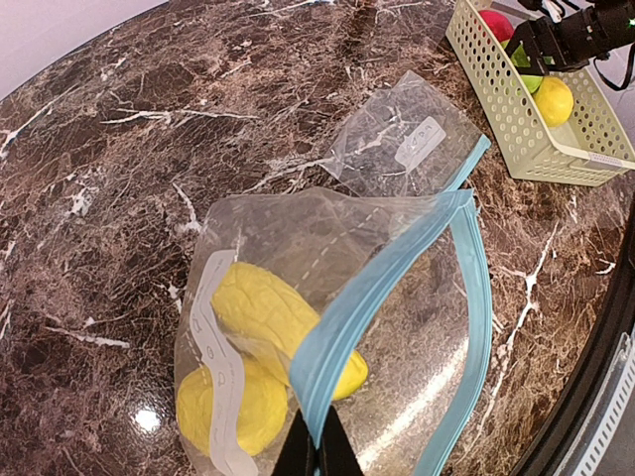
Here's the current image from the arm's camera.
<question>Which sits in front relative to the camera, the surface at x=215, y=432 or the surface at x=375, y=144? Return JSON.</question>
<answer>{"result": "surface at x=215, y=432"}</answer>
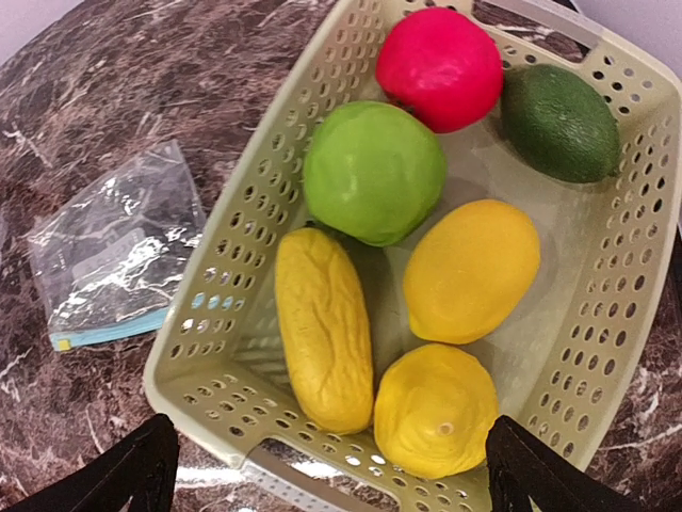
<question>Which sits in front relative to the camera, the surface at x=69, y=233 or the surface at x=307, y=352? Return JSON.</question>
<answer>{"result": "surface at x=307, y=352"}</answer>
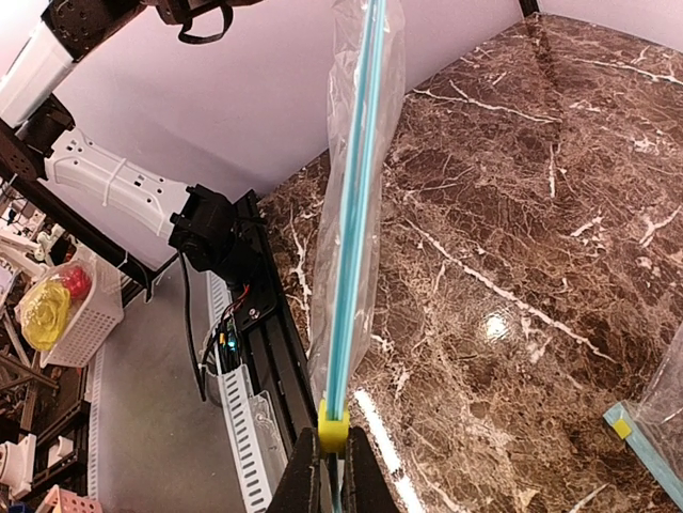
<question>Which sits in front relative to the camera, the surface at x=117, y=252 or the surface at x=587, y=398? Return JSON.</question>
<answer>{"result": "surface at x=587, y=398"}</answer>
